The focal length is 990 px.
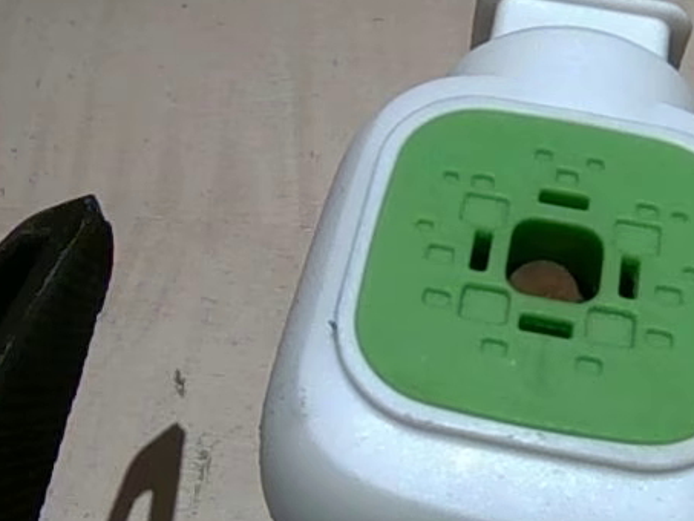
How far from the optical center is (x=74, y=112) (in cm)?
23.5

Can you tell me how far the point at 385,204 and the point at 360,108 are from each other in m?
0.131

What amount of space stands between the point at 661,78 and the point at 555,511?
0.058 meters

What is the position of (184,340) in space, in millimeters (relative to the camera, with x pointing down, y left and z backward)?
(16, 32, -194)

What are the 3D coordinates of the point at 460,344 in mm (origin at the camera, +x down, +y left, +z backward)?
(8, -10, -90)

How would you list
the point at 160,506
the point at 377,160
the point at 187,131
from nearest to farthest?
the point at 377,160
the point at 160,506
the point at 187,131

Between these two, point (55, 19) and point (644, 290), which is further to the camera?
point (55, 19)

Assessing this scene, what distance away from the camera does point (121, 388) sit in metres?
0.189

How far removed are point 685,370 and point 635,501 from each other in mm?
13

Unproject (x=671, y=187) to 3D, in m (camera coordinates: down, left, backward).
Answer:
(-0.007, -0.033, -0.099)

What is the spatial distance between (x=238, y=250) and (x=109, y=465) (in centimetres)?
5.2

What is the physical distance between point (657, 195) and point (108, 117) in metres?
0.163

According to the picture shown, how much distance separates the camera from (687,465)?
0.083 m

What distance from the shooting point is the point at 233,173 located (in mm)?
220

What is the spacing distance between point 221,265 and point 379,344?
0.117m

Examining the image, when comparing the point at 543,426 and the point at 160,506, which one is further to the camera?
the point at 160,506

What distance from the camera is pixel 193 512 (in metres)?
0.173

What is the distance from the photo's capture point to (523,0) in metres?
0.136

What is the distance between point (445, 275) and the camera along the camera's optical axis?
0.095 meters

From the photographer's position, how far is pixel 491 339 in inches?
3.54

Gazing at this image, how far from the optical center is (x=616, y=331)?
9.0 cm

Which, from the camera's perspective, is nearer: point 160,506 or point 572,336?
point 572,336

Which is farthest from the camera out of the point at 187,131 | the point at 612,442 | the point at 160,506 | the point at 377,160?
the point at 187,131
